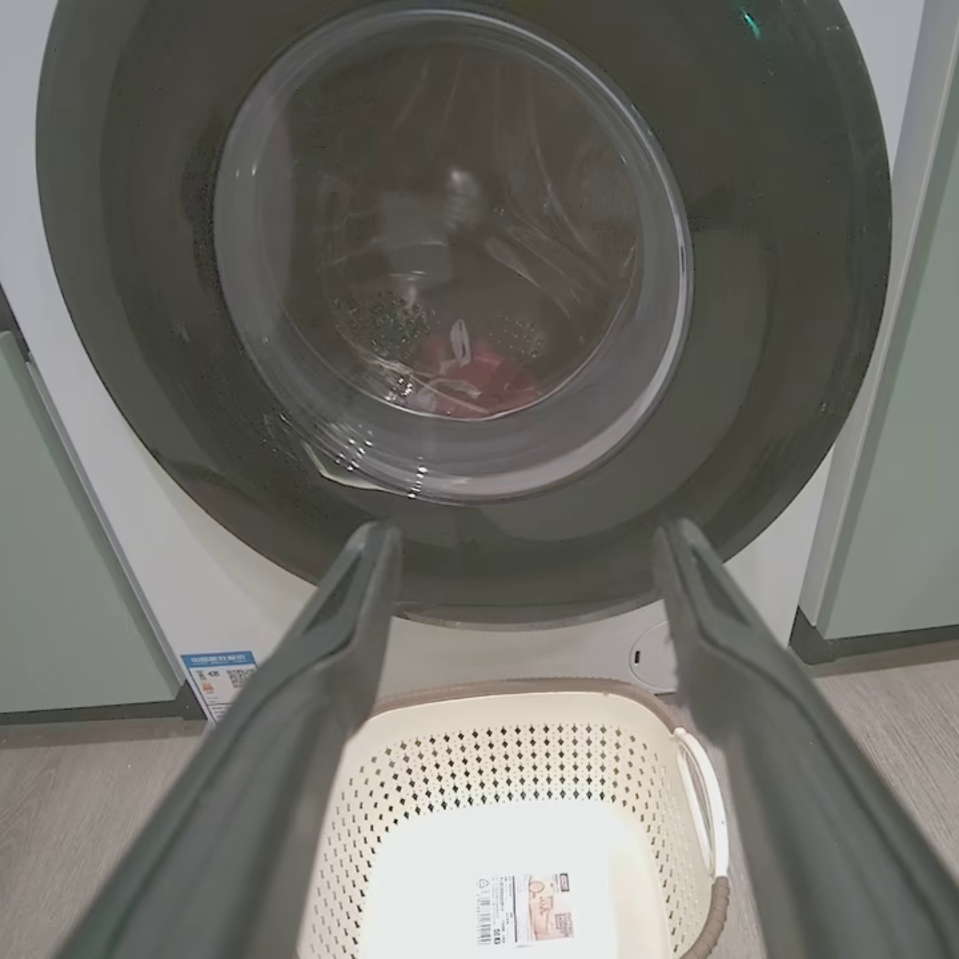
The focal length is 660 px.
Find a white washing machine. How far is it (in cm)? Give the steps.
Pixel: (438, 255)
Opposite edges: (32, 356), (869, 356)
Size in the image = 869 - 32 = 837 px
True size ≈ 54.1 cm
Distance from the camera = focal length × true size / size in the image = 660 × 54.1 / 837 = 42.7 cm
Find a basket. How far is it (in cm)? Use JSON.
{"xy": [528, 810], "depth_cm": 60.7}
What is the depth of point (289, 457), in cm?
48.9
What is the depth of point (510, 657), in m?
0.644
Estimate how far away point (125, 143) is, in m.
0.362
